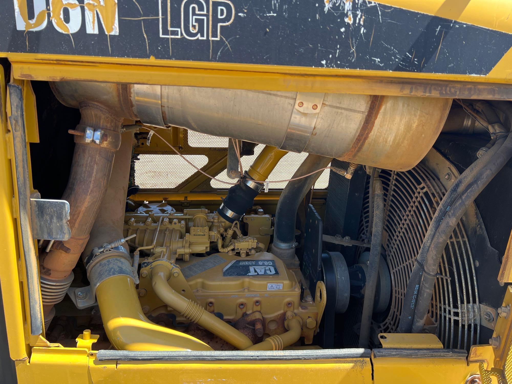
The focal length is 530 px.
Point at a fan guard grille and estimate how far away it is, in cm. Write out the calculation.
Location: (407, 245)
Endpoints: (393, 171), (464, 348)
Apparent size = sqrt((464 - 393)^2 + (348 - 171)^2) = 191 px
Physical size: about 50.4 cm
Distance = focal length * physical size / apparent size = 530 * 50.4 / 191 = 139.9 cm
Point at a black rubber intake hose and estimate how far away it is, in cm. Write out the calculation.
Location: (433, 230)
Endpoints: (397, 329), (502, 137)
Apparent size = sqrt((502 - 397)^2 + (329 - 137)^2) = 219 px
Physical size: about 51.7 cm
Distance = focal length * physical size / apparent size = 530 * 51.7 / 219 = 125.1 cm
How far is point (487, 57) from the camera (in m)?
1.023
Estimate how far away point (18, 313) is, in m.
1.106
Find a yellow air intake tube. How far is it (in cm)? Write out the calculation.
Location: (136, 322)
Endpoints: (96, 292), (211, 349)
Apparent size = sqrt((211 - 96)^2 + (349 - 292)^2) = 128 px
Physical size: about 30.6 cm
Distance = focal length * physical size / apparent size = 530 * 30.6 / 128 = 126.7 cm
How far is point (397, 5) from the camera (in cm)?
98.8
